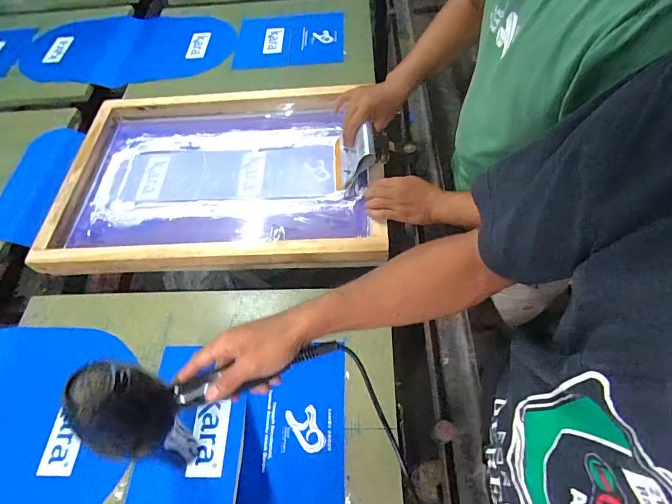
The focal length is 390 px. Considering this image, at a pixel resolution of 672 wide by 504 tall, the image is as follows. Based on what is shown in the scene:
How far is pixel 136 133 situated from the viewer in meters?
0.885

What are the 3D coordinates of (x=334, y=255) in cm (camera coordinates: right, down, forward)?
(-0.2, 0.6, 67.9)

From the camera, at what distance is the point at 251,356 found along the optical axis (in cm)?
40.2

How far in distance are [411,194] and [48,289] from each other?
725 millimetres

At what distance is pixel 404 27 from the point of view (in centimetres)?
106.9

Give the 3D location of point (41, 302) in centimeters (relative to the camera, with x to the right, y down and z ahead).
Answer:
(-52.3, 9.0, 69.3)

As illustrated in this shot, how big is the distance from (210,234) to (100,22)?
90.1 cm

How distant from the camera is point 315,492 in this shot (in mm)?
518

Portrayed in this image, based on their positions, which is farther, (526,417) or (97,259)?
(97,259)

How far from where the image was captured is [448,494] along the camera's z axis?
50.4 centimetres

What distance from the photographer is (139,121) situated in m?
0.890

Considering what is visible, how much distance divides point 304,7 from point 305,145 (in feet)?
1.706

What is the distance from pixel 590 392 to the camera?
244mm

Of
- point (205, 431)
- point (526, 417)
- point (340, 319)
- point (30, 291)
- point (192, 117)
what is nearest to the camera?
point (526, 417)

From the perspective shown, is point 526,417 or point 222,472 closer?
point 526,417

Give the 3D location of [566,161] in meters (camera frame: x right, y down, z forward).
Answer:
(0.166, -0.066, 0.283)

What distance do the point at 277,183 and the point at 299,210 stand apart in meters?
0.084

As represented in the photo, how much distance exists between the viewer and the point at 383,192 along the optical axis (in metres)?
0.679

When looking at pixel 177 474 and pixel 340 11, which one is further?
pixel 340 11

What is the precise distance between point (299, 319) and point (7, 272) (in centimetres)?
70.6

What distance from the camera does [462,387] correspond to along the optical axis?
567mm

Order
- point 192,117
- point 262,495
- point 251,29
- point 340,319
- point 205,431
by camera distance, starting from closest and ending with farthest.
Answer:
point 340,319, point 262,495, point 205,431, point 192,117, point 251,29

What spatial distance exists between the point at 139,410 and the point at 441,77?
78.2 centimetres
